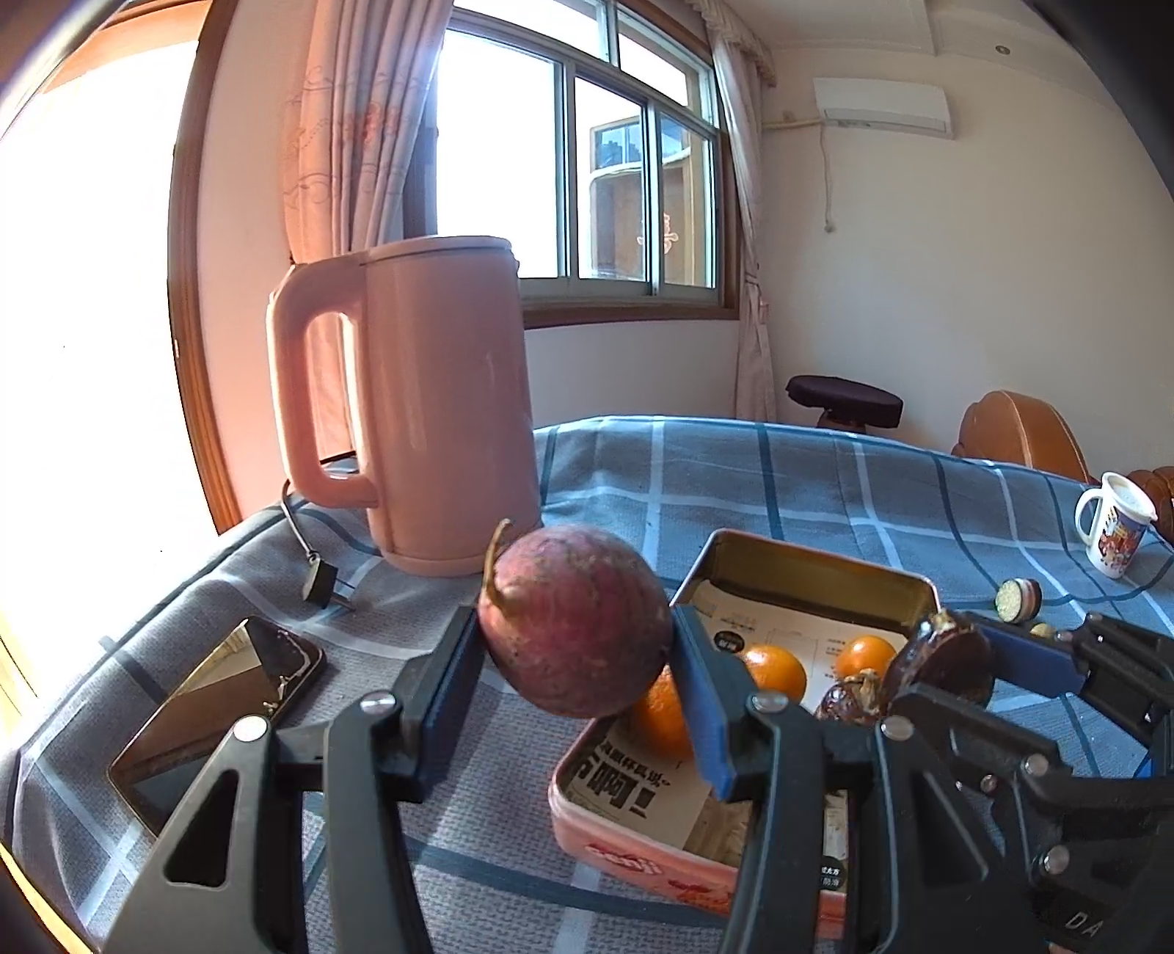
**How broad is the reddish-purple round fruit in inches?**
1.9 in

**Who's farther from the camera here, the reddish-purple round fruit or the tin?**
The tin

